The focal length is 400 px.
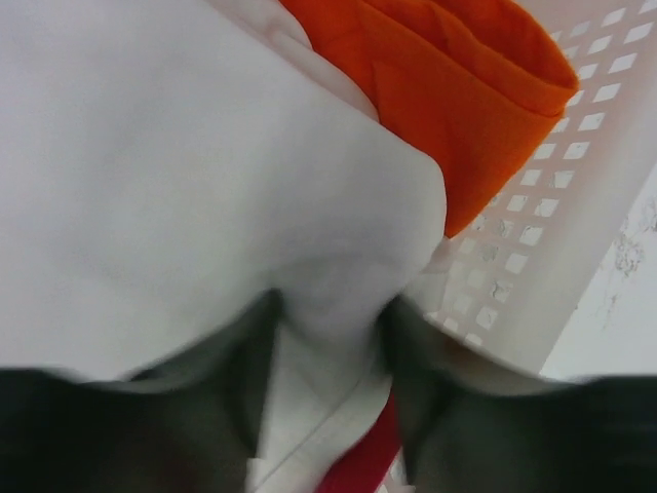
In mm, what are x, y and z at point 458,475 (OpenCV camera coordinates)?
(22, 39, 69)

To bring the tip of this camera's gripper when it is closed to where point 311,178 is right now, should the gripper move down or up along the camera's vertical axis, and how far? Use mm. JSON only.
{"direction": "up", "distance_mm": 41}

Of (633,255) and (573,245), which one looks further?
(633,255)

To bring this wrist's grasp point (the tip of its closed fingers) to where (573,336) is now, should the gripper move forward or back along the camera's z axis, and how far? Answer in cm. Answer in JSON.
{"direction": "forward", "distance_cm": 8.6}

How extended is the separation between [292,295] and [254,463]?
5.0 centimetres

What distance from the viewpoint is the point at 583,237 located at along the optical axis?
11.9cm

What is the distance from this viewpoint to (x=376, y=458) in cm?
13.5

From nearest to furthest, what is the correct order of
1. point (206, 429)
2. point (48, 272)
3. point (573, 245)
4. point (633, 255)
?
point (206, 429) < point (573, 245) < point (48, 272) < point (633, 255)

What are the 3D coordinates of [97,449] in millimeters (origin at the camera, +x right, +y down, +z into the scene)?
(-27, 23, 45)

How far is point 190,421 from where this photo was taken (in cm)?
6.3

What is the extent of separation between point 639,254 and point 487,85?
0.18 m

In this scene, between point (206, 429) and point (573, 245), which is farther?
point (573, 245)

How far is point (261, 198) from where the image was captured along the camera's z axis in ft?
0.44

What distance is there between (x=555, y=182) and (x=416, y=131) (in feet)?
0.17

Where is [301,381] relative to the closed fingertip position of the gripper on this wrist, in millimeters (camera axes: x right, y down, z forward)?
(-9, 25, -16)

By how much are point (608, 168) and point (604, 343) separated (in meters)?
0.16

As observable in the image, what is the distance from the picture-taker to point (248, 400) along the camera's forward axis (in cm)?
10.3

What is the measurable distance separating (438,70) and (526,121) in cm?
3.5

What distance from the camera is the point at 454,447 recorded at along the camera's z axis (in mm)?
66

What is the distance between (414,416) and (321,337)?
1.63 inches

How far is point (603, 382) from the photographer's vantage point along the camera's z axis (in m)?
0.04

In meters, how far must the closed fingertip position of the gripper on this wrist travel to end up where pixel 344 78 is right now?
0.09

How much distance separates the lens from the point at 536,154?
14.0 cm

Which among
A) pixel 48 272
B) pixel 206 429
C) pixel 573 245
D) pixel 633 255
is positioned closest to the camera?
pixel 206 429

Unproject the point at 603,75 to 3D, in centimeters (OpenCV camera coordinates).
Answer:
(8.7, -5.6, 12.9)

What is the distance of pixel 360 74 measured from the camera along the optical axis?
0.17 meters
